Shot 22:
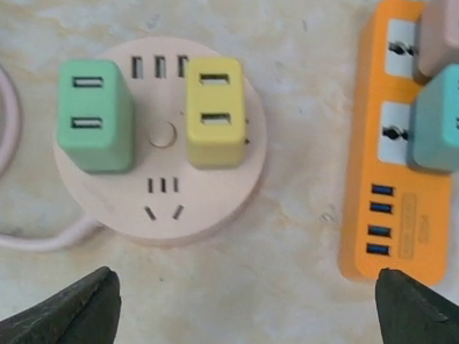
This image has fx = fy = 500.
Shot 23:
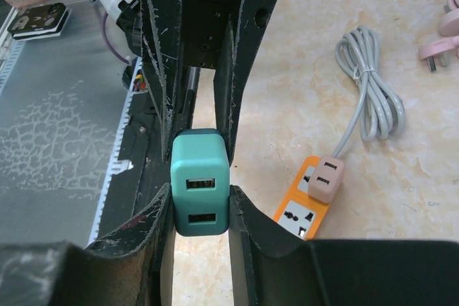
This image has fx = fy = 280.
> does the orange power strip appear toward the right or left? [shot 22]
Right
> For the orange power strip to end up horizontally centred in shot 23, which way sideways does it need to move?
Left
